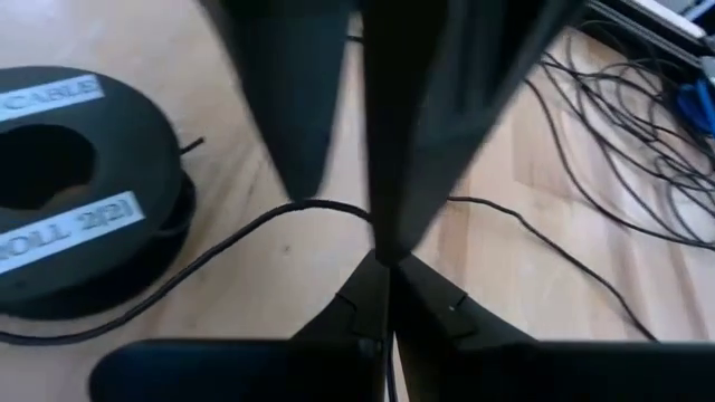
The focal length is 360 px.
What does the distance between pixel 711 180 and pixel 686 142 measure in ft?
0.13

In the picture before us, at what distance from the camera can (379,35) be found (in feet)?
0.16

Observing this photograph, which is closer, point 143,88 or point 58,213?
point 58,213

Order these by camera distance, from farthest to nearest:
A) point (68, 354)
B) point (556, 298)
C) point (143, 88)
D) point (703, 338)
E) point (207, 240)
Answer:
point (703, 338), point (556, 298), point (143, 88), point (207, 240), point (68, 354)

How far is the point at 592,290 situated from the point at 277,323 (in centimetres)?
16.5

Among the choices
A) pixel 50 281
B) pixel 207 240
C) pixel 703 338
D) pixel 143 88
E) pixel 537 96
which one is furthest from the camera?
pixel 537 96

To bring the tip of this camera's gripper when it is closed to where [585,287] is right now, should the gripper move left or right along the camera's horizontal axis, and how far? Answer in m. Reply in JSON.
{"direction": "right", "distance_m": 0.111}

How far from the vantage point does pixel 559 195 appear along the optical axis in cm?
21.6

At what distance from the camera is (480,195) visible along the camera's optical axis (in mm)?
194

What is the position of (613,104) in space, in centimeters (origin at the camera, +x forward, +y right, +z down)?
(28.9, 20.8, -7.6)

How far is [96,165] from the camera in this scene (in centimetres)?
10.2

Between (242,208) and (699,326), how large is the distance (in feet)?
0.85

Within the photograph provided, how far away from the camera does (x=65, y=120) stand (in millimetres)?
103

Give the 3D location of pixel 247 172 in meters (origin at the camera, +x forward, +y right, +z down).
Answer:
(0.154, -0.046, -0.011)

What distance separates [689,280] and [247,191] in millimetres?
266

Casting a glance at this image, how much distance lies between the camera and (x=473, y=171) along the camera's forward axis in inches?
7.91

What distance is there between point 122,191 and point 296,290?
0.07m

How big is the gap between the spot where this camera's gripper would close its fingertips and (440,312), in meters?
0.04

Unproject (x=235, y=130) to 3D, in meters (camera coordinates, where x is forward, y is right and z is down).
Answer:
(0.161, -0.054, -0.031)

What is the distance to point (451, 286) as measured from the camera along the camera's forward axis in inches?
2.93

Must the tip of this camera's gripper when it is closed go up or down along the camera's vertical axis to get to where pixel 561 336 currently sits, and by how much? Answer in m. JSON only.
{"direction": "down", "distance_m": 0.047}

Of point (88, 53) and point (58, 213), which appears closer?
point (58, 213)

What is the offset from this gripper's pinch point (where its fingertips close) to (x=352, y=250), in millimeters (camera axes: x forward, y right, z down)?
(44, -12, 3)

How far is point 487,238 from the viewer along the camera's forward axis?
18.2 cm

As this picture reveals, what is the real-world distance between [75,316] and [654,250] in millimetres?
294

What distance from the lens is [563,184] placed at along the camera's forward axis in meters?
0.22

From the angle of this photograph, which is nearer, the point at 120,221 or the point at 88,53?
the point at 120,221
